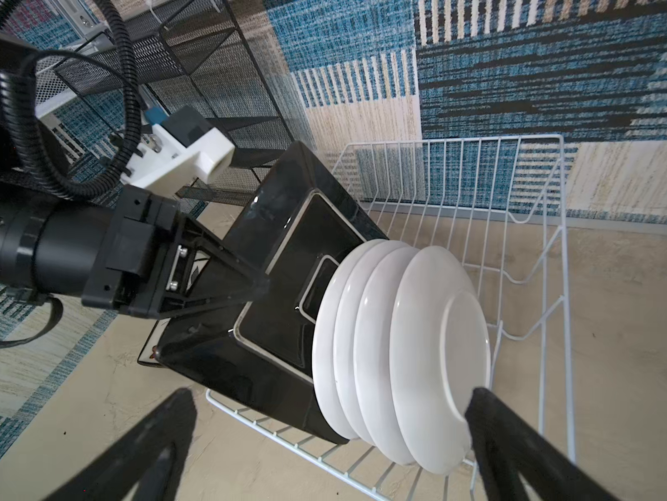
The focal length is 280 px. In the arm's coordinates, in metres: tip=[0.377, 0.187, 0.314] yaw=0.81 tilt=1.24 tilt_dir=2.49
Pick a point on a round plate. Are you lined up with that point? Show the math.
Round plate: pixel (437, 329)
Going straight down, the gripper lands at: (418, 497)
Gap right in the picture ≈ 0.050 m
Gap up in the picture ≈ 0.093 m
Picture right, in the arm's axes = (cos(yaw), sin(yaw)) = (cos(0.81), sin(0.81)) = (0.689, 0.724)
Picture up, in the arm's axes = (-sin(yaw), cos(yaw)) = (-0.724, 0.689)
Move = gap right × picture right + gap up × picture up = 0.050 × (0.689, 0.724) + 0.093 × (-0.724, 0.689) = (-0.033, 0.100) m
Goal = tip + move = (0.377, 0.187) + (-0.033, 0.100) = (0.344, 0.287) m
Length of the move = √((-0.033)² + 0.100²) = 0.105 m
Lined up (within 0.02 m)? 0.105 ≥ 0.02, so no
